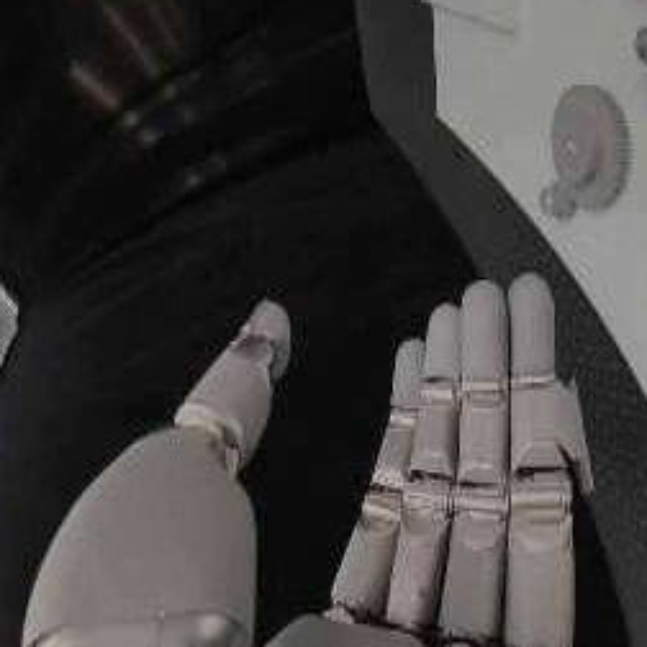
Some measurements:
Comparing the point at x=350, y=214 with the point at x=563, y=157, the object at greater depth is the point at x=350, y=214.
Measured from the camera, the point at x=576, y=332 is 9 inches away.
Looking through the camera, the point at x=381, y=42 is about 21 inches away.
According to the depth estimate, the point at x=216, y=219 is 55 inches from the camera.
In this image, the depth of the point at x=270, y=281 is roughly 45 inches.
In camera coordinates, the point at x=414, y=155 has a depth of 21 inches.
